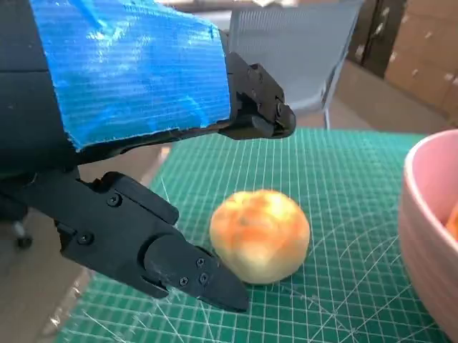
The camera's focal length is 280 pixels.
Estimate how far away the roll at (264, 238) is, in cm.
20.6
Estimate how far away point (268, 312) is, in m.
0.193
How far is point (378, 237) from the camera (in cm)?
24.4
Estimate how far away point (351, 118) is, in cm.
194.7
